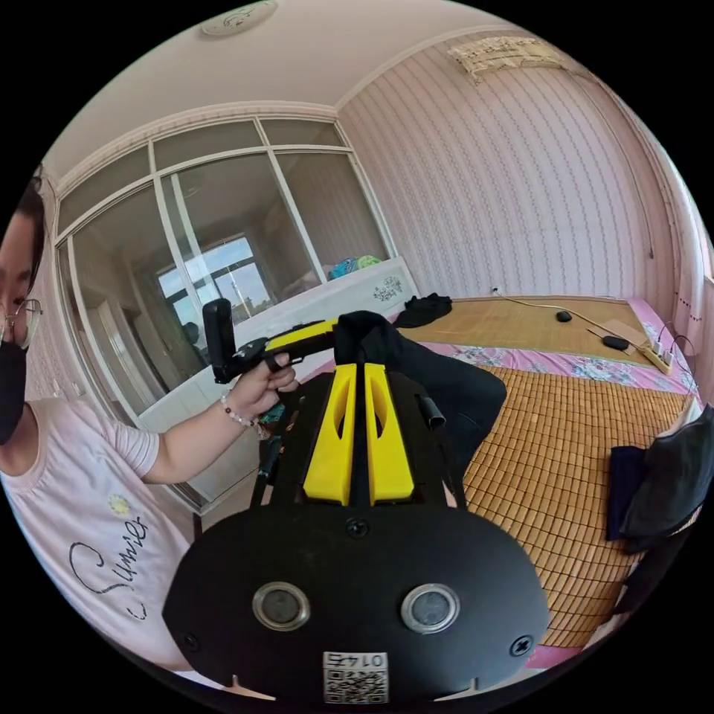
In this image, the depth of pixel (343, 285) is roughly 1.7 m.
Measured from the camera, the closer of pixel (297, 306) and pixel (346, 203) is pixel (297, 306).
In this image, the depth of pixel (536, 364) is roughly 0.7 m.
Measured in 3D, the distance from pixel (536, 364) to pixel (517, 348) is 0.2 m.
Relative to the camera, pixel (518, 349) sits at a depth of 0.9 m.
Pixel (438, 253) sits deeper in the scene than pixel (517, 348), by 0.9 m.
